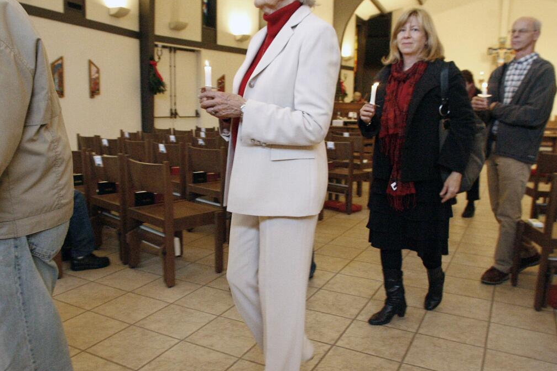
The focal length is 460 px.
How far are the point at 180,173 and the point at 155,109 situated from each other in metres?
5.99

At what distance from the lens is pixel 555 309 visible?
270 cm

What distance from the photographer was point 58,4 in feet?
23.1

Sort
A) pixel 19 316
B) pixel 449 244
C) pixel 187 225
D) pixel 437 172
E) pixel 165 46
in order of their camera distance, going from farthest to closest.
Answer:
pixel 165 46
pixel 449 244
pixel 187 225
pixel 437 172
pixel 19 316

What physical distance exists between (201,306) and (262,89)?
1.57 meters

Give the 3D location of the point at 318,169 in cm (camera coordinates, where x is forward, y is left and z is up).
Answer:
(145, -12, 5)

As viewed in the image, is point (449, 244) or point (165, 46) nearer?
point (449, 244)

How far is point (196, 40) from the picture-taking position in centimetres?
993

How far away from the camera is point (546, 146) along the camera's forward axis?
881 cm

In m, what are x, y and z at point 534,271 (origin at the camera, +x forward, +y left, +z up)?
(3.36, -1.78, -0.60)

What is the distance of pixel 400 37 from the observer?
225 centimetres

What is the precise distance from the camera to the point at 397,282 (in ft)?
8.01

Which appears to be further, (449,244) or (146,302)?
(449,244)

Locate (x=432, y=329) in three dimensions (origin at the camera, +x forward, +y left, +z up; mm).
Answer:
(2392, -775, -731)

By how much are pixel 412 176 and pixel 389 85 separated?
0.47 m

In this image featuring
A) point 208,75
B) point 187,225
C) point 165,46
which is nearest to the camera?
point 208,75

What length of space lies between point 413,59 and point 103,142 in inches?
127

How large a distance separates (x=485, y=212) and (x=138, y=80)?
21.5 feet

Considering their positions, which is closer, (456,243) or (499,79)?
(499,79)

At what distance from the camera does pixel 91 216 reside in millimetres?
3498

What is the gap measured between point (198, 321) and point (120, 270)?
1.04 metres

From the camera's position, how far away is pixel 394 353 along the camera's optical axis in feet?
7.00

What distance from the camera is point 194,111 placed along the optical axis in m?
10.4
